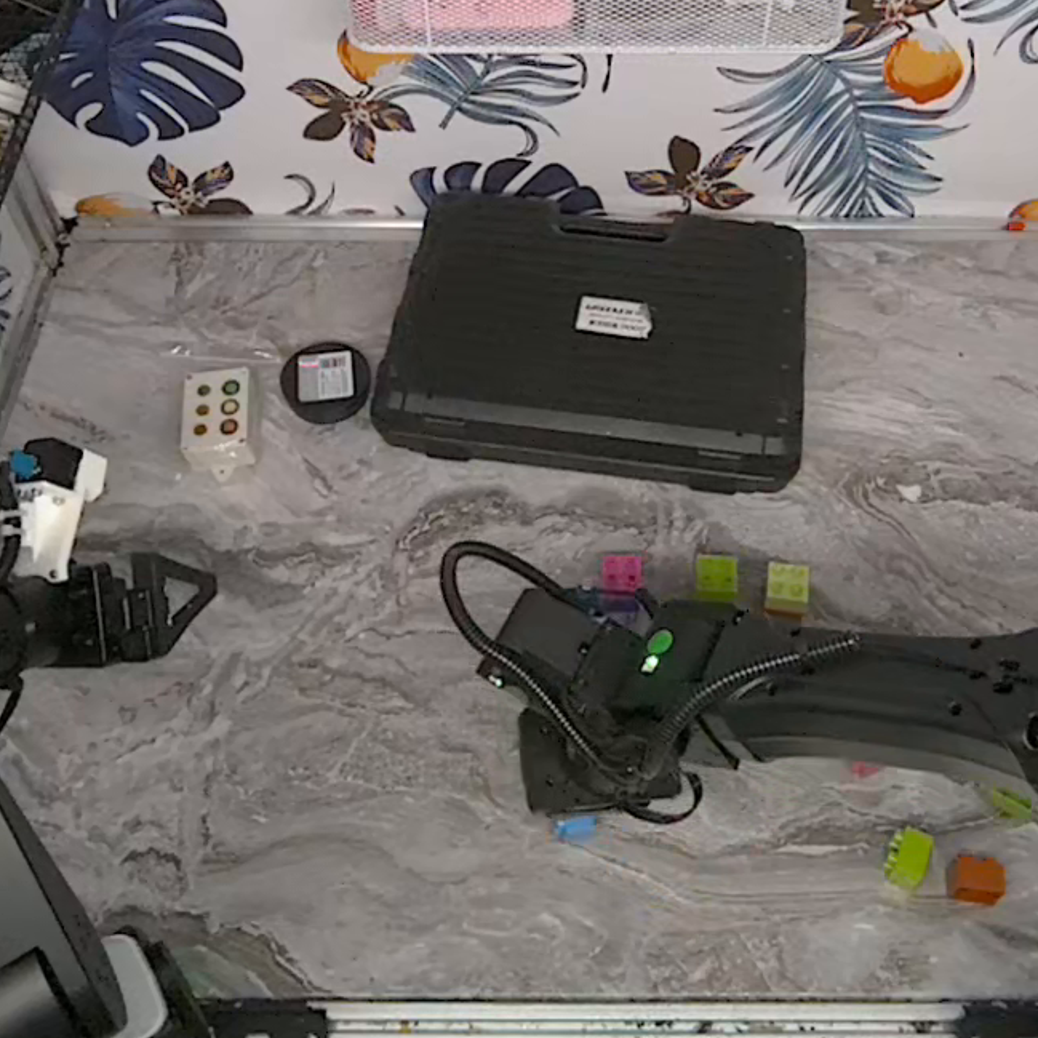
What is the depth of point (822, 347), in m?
1.149
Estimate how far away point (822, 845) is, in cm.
85.4
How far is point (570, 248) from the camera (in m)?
1.134
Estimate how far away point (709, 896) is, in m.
0.835
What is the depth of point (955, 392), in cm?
112.1
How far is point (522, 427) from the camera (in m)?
1.006
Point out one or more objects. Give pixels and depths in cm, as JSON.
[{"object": "black round tape roll", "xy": [325, 384], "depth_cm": 109.0}, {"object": "black plastic tool case", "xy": [506, 314], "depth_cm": 106.9}, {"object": "green lego brick", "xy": [909, 858], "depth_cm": 82.6}, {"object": "orange lego brick", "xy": [973, 878], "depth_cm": 83.7}]
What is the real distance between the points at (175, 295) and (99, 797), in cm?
49.9
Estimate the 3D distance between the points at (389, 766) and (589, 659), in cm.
29.3
